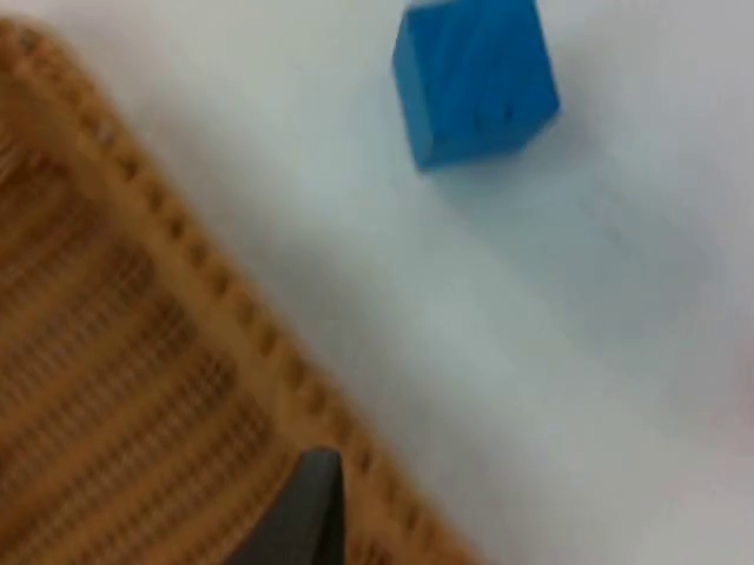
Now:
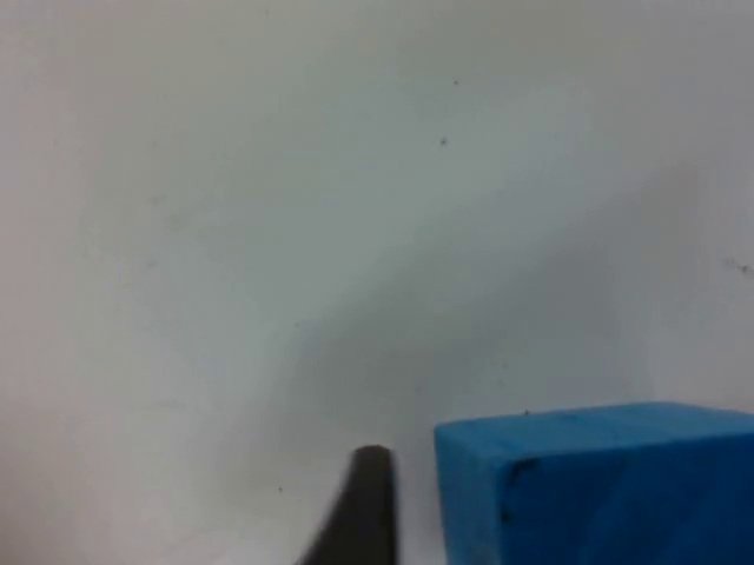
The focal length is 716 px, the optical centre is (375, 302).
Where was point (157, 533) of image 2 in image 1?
[262, 134]
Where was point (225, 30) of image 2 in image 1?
out of view
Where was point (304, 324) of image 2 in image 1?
[315, 34]
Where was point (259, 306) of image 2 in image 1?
[293, 27]
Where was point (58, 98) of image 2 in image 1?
out of view
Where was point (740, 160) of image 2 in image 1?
out of view
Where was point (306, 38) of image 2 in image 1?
out of view
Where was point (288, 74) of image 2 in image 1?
out of view
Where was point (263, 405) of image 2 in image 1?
[302, 73]
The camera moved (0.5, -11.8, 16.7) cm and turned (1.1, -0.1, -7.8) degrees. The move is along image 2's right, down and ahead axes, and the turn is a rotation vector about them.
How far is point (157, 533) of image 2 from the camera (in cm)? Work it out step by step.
Same point in image 1: (262, 134)
Lens distortion: small
Corrected for the turn = (262, 134) rotated by (-1.1, 0.1, 7.8) degrees = (287, 135)
Disparity in y = 135 - 533 = -398 px
Pixels from centre = 135 - 302 = -167 px
Depth = (focal length * move down - pixels from centre * move ahead) / disparity = (716 * (-11.8) - (-167) * 16.7) / (-398) = (-8448.8 - (-2788.9)) / (-398) = -5659.9 / (-398) = 14.2 cm
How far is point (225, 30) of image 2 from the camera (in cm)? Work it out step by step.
Same point in image 1: out of view, so can't triangulate
Depth by eye ≈ 15.3 cm
